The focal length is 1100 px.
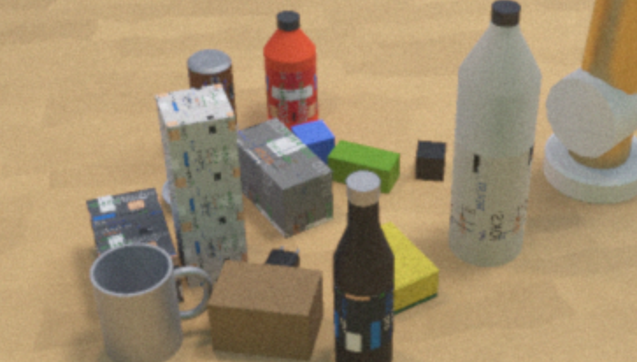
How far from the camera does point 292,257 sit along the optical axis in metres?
1.235

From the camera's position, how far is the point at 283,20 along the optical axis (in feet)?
4.572

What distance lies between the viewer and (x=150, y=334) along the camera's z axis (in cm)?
111.7

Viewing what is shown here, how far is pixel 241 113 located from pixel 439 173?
0.980ft

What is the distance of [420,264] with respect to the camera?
3.915ft

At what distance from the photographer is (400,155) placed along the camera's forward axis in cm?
142.3

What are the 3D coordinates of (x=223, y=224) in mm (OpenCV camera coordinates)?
(-99, 46, 1194)

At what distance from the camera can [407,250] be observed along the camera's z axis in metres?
1.212

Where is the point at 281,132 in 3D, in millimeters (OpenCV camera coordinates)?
(-43, -58, 1340)

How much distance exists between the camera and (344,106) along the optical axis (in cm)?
151.6

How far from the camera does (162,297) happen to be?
1.102 m

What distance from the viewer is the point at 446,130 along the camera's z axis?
1.465 m

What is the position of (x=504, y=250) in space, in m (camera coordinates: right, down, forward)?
(0.211, 0.079, 1.235)
